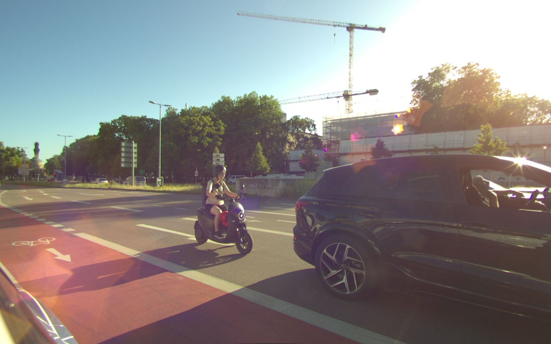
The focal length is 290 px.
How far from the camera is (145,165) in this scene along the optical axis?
66.2 metres

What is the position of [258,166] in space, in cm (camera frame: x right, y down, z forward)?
(-182, -69, 4056)

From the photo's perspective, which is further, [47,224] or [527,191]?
[47,224]

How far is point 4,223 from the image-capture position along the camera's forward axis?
9.49 m

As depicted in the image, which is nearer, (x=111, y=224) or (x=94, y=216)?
(x=111, y=224)

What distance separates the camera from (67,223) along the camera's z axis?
30.4ft

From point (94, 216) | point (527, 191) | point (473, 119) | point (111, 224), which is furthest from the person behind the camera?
point (473, 119)

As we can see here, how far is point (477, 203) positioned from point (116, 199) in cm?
2062

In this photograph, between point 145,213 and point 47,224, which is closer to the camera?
point 47,224

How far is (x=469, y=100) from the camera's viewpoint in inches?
1850

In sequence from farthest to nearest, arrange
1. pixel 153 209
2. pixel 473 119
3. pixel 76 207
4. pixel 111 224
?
pixel 473 119 > pixel 76 207 > pixel 153 209 > pixel 111 224

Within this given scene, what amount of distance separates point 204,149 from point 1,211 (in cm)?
5813

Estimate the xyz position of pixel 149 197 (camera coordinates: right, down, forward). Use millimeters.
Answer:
(-8639, 1819, 20356)

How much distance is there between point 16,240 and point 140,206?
7.25 meters

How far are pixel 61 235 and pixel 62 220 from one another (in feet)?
10.6

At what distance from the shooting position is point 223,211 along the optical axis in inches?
229

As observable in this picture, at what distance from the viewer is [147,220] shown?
9.61 meters

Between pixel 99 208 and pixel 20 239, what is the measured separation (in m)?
7.14

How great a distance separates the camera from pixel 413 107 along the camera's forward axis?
197ft

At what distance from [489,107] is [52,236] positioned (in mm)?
63840

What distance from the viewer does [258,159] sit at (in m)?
41.0

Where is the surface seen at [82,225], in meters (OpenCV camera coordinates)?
(-5.85, 1.64, 8.85)

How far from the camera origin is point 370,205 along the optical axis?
126 inches
